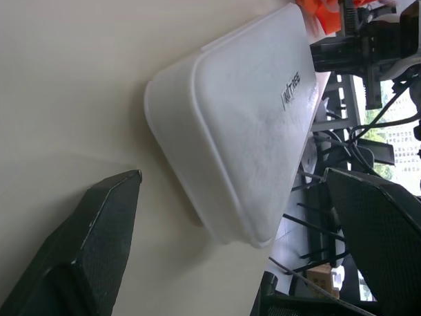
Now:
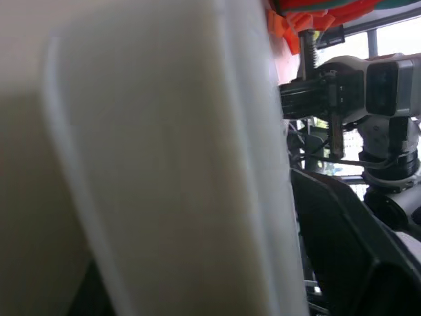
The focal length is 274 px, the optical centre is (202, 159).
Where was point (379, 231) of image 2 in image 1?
on the gripper
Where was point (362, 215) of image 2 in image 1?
on the gripper
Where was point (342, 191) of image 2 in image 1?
on the gripper
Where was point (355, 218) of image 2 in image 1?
on the gripper
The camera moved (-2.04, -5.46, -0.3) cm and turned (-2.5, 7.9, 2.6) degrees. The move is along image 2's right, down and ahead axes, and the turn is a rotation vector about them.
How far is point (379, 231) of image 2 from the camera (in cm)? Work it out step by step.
In image 1: it moves with the camera, so can't triangulate
Depth by eye ≈ 6.0 cm
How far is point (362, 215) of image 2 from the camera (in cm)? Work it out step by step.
In image 1: it moves with the camera, so can't triangulate
Depth by eye ≈ 6.4 cm
